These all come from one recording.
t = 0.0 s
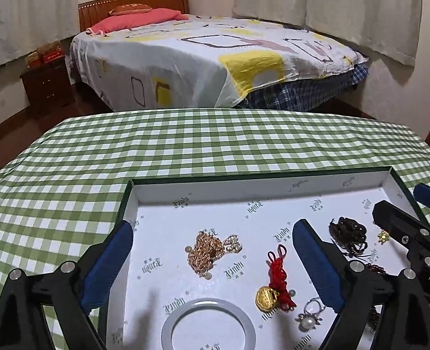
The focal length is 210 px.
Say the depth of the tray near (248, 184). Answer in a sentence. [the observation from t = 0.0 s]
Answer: From the look of it, the tray near (248, 184) is 212 millimetres from the camera.
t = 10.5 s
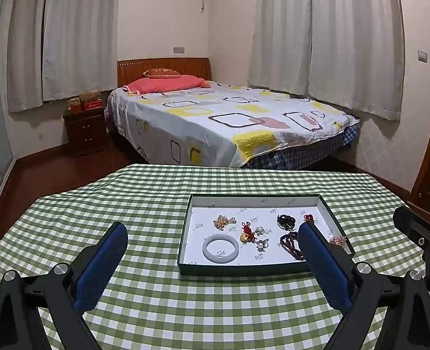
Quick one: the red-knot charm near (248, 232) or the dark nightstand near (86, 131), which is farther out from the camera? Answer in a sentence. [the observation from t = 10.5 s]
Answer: When the dark nightstand near (86, 131) and the red-knot charm near (248, 232) are compared by camera distance, the farther is the dark nightstand.
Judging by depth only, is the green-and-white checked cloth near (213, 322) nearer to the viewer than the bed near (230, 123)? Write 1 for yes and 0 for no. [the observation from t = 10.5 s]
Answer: 1
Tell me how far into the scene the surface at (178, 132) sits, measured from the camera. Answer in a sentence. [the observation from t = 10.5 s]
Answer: The surface at (178, 132) appears at a camera distance of 1004 millimetres.
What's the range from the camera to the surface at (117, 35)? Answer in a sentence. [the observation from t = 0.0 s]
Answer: The camera is separated from the surface at (117, 35) by 1036 millimetres.
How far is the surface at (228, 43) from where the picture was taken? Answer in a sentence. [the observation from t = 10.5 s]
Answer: The estimated depth of the surface at (228, 43) from the camera is 2454 millimetres.
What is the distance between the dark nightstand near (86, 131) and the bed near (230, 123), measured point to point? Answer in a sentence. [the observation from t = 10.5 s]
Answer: The distance of the dark nightstand near (86, 131) from the bed near (230, 123) is about 1712 millimetres.
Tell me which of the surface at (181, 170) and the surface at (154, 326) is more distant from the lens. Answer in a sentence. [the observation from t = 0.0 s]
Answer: Seen from the camera, of the surface at (181, 170) and the surface at (154, 326) the further one is the surface at (181, 170).
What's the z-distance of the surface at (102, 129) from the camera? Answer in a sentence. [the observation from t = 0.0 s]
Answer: The surface at (102, 129) lies at roughly 362 millimetres from the camera.
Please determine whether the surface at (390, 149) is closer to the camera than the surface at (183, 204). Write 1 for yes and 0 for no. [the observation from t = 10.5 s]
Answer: 0
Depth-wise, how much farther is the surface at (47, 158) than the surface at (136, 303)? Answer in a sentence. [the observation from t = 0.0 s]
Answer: The camera's distance to the surface at (47, 158) is greater than its distance to the surface at (136, 303) by 151 millimetres.
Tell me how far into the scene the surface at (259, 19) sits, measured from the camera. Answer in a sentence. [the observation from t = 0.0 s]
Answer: Relative to the camera, the surface at (259, 19) sits at a depth of 1503 millimetres.
